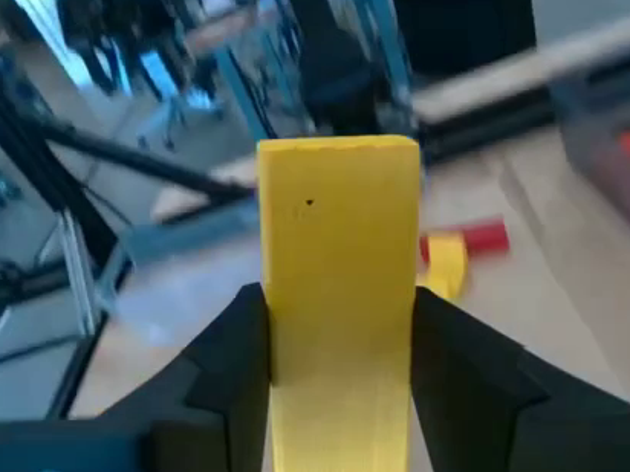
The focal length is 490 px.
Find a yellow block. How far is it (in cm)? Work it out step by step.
Pixel: (338, 184)
Edges: (271, 320), (410, 320)
Size in pixels = 410 - 271 = 139 px
True size ~ 2.7 cm
Distance = focal length * true size / size in pixels = 490 * 2.7 / 139 = 9.5 cm
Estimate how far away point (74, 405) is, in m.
0.49
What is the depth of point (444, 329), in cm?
8.5
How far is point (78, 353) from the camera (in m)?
0.55
